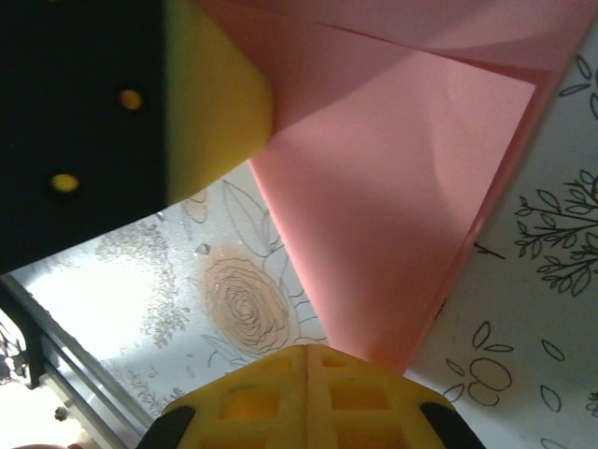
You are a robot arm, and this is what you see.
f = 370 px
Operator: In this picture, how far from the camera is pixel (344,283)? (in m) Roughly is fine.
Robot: roughly 0.10 m
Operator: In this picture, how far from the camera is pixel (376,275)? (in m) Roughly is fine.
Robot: roughly 0.09 m
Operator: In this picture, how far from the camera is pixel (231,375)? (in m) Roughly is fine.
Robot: roughly 0.07 m
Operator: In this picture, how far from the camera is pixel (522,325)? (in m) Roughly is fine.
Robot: roughly 0.08 m
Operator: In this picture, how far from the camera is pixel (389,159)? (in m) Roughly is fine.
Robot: roughly 0.08 m
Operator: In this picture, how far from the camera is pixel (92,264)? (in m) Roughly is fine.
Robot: roughly 0.18 m
